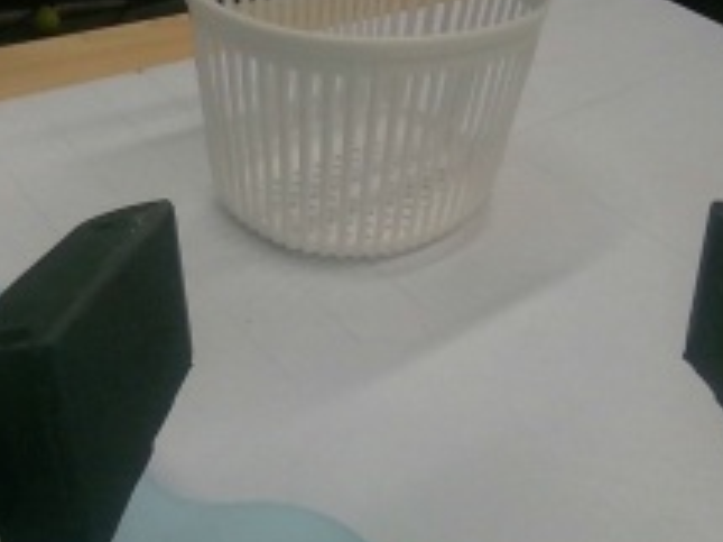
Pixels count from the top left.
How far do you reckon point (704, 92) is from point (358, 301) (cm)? 31.3
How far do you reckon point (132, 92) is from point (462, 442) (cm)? 25.7
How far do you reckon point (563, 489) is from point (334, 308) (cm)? 10.5
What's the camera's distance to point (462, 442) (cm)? 23.1
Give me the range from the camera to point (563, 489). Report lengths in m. 0.220
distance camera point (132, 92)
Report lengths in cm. 38.2
